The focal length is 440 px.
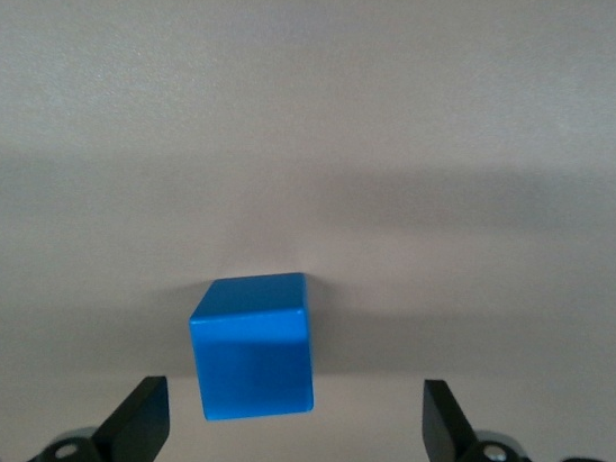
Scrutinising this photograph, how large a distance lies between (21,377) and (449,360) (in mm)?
233

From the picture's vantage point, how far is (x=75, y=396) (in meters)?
0.242

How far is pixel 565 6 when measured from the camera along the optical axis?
0.658ft

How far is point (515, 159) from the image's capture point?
21.6 cm

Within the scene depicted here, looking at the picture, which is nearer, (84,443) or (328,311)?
(84,443)

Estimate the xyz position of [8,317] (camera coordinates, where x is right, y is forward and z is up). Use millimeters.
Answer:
(-155, 231, -45)

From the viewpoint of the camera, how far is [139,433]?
13.0cm

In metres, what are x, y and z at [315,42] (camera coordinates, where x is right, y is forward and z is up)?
(0.004, 0.203, 0.088)

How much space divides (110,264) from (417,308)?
0.162 m

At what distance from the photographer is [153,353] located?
0.777 ft

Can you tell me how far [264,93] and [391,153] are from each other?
68 millimetres

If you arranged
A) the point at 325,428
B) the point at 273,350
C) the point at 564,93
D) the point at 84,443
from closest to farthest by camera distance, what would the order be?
the point at 84,443 → the point at 273,350 → the point at 564,93 → the point at 325,428

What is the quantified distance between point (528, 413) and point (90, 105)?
0.289 metres

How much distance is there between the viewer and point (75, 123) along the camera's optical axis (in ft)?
0.689

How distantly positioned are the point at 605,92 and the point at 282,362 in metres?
0.204

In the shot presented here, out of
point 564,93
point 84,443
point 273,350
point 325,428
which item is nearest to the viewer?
point 84,443

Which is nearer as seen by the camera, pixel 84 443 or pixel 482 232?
pixel 84 443

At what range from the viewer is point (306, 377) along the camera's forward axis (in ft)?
0.611

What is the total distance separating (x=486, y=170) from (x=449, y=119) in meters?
0.033

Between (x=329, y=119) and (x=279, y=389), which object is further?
(x=329, y=119)

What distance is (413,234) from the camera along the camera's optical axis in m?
0.224

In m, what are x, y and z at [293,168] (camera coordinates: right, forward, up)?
(-0.007, 0.216, 0.031)

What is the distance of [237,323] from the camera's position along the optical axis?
18.0cm
